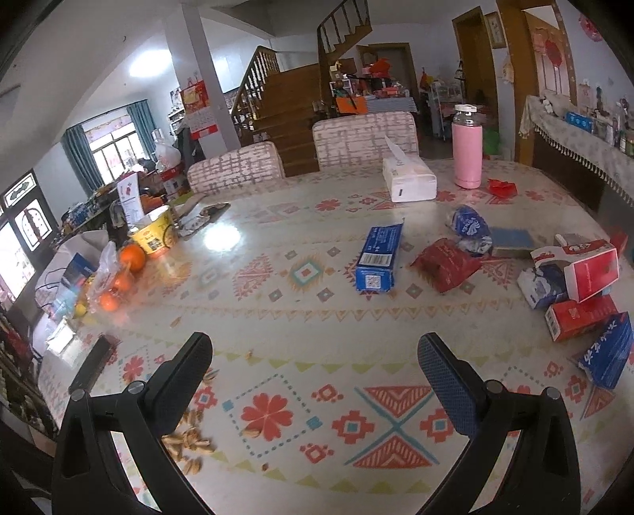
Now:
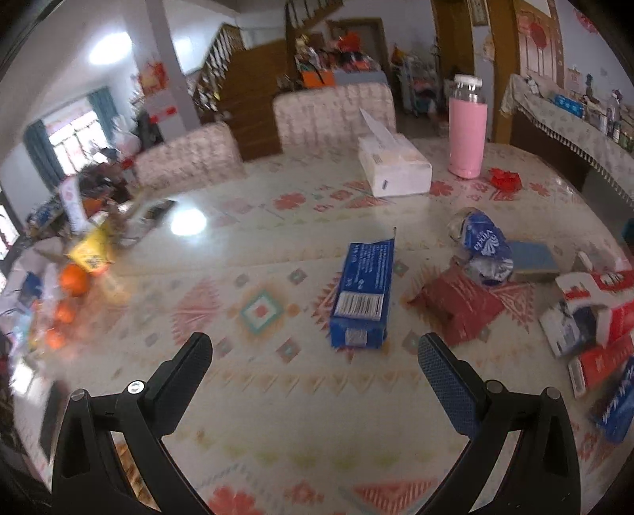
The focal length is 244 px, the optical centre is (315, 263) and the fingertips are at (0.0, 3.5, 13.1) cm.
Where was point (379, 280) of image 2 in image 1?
[390, 246]
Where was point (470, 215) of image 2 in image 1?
[460, 208]
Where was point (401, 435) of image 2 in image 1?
[404, 349]
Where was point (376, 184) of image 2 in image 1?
[393, 192]
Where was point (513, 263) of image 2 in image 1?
[492, 240]
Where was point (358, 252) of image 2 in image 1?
[376, 231]
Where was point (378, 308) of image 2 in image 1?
[387, 261]
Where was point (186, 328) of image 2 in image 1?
[246, 285]
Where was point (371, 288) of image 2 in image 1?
[384, 251]
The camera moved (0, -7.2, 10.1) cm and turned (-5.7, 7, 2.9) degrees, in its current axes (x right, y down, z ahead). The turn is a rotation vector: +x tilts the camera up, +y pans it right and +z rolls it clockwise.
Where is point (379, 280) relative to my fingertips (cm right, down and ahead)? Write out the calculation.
In image 1: (390, 246)
Lens distortion: small
Without the rotation = (390, 246) rotated by (5.7, -7, -2.9) degrees = (358, 219)
Disparity in y = 219 - 280 = -61 px
Pixels from centre = 219 - 263 = -44 px
Depth = (focal length · move down - pixels from centre · move ahead) / disparity = (244 · (-7.2) - (-44) · 10.1) / (-61) = (-1756.8 - (-444.4)) / (-61) = -1312.4 / (-61) = 21.5 cm
Right of the camera ≈ 5.8 cm
Down from the camera ≈ 1.6 cm
Offset = (right, down, depth) - fingertips = (5.8, 1.6, 21.5) - (0.0, 3.5, 13.1) = (5.8, -1.9, 8.4) cm
Would closing now pinch that exact spot? no
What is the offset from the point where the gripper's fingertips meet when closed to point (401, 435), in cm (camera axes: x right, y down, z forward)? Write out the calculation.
In image 1: (404, 349)
Lens distortion: too large to triangulate
Depth by eye ≈ 14.4 cm
Right of the camera ≈ 6.6 cm
Down from the camera ≈ 13.3 cm
Offset = (right, down, depth) - fingertips = (6.6, 13.3, 14.4) - (0.0, 3.5, 13.1) = (6.6, 9.8, 1.3) cm
Would closing now pinch that exact spot? no
